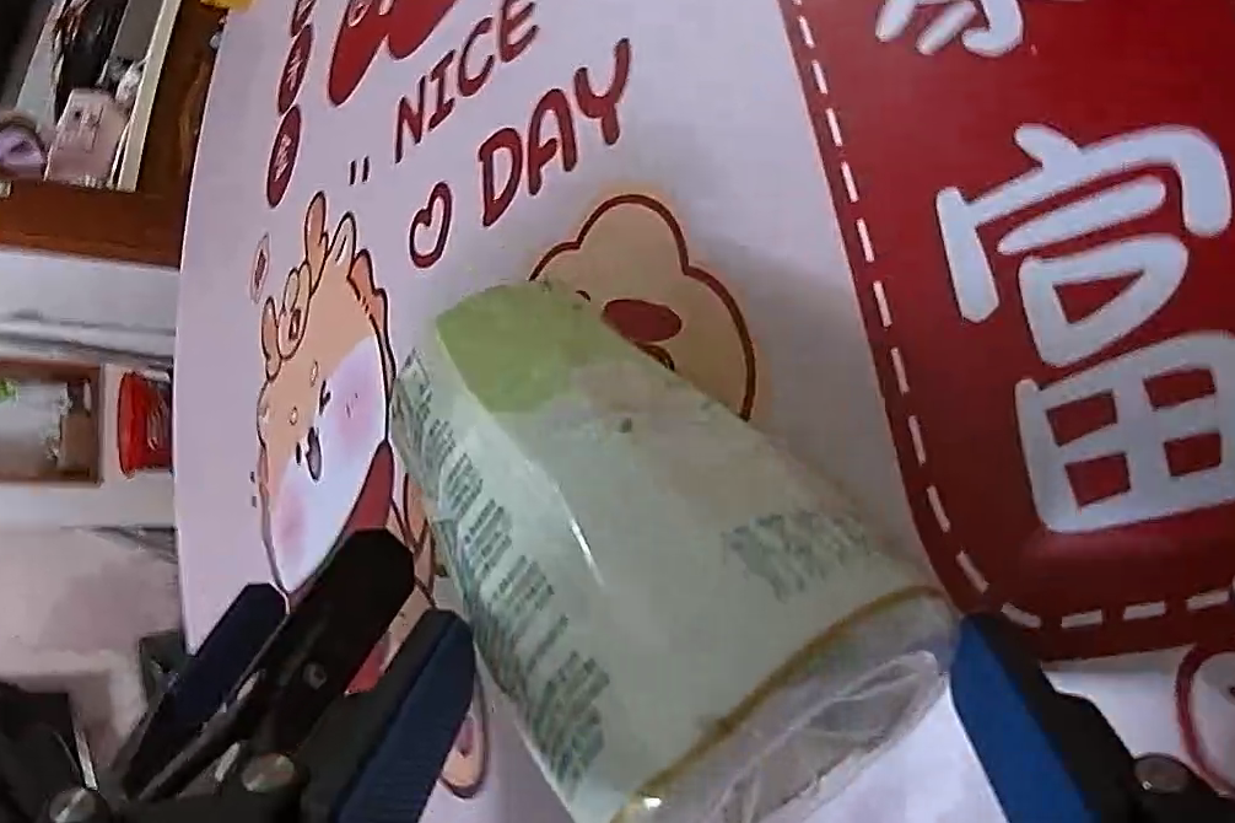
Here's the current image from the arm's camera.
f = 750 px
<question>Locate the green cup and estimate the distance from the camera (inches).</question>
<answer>(658, 581), 4 inches</answer>
